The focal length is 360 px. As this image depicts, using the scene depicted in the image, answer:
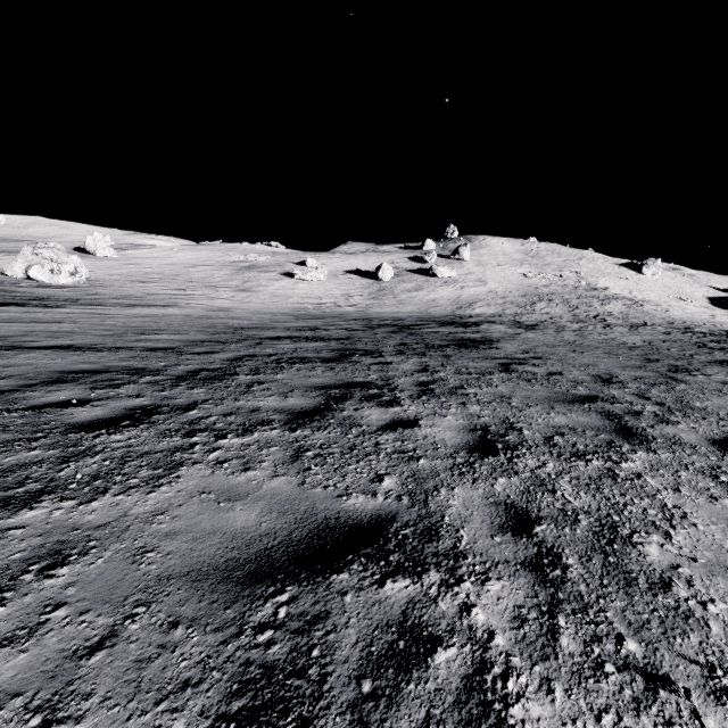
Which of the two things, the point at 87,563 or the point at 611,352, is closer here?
the point at 87,563

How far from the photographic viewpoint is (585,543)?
8.12 ft

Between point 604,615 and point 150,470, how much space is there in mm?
3255

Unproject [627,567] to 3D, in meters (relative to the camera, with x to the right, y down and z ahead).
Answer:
(1.65, 1.27, 2.28)

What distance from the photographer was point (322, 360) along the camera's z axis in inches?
336

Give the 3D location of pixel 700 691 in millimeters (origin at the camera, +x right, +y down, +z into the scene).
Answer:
(1448, 1409, 1568)

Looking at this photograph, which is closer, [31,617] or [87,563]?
[31,617]

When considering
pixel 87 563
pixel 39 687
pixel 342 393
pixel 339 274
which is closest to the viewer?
pixel 39 687

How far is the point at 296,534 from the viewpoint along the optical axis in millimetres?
2355

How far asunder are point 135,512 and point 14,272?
3418 cm

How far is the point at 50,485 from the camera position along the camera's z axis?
2.71 m

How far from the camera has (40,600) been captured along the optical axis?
1.75 metres

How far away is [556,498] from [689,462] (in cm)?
217

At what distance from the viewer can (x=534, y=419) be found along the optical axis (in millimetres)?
5074

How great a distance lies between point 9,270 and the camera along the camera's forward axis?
26.1 m

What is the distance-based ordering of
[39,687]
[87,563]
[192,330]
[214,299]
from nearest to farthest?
[39,687]
[87,563]
[192,330]
[214,299]

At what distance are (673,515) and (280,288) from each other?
37143mm

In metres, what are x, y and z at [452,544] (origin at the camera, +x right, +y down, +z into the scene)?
(0.57, 1.17, 2.36)

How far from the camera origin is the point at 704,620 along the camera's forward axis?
6.32ft

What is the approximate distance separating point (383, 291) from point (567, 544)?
3770 cm

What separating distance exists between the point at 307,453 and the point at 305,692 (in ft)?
7.12

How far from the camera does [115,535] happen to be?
2.23m

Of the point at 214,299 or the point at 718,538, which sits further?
the point at 214,299
